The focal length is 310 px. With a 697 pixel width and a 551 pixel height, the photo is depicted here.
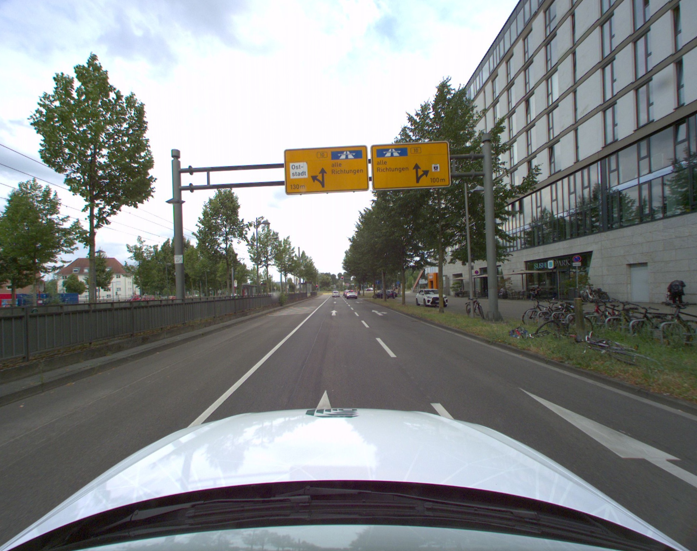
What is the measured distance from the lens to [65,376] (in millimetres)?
5054

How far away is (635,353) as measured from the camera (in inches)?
242

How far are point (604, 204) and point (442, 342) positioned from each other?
71.9 feet

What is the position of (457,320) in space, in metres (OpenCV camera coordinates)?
(4.37, 1.81, 13.02)

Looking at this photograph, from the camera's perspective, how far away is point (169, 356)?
24.1 feet

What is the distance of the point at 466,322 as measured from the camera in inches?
498

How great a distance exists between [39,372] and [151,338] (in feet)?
11.0

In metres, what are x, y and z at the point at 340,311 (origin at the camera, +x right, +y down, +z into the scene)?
(-0.71, 2.69, 23.77)

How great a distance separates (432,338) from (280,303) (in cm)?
2122

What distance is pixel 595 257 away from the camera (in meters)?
24.2

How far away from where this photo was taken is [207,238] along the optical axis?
631 inches

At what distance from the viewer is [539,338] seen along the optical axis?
303 inches

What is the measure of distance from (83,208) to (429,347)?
366 inches

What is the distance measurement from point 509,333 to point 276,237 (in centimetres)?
2193

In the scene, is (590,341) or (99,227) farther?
(99,227)

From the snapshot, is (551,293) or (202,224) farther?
(551,293)

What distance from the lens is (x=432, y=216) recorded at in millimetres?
18231

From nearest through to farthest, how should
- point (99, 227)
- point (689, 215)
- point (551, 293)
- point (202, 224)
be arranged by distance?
point (99, 227)
point (202, 224)
point (689, 215)
point (551, 293)

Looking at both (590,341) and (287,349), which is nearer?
(590,341)

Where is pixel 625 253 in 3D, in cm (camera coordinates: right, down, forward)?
(1780, -134, 2175)

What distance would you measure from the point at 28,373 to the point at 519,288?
36.7m

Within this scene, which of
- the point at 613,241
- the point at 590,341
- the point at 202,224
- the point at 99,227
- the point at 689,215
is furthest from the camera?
the point at 613,241

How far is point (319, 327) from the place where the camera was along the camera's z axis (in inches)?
517
